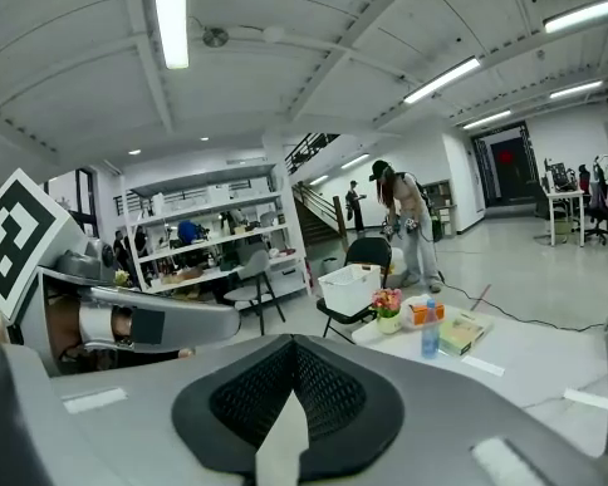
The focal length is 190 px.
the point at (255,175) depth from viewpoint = 2.64 metres
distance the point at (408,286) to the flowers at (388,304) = 1.62 metres
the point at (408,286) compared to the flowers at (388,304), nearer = The flowers at (388,304)
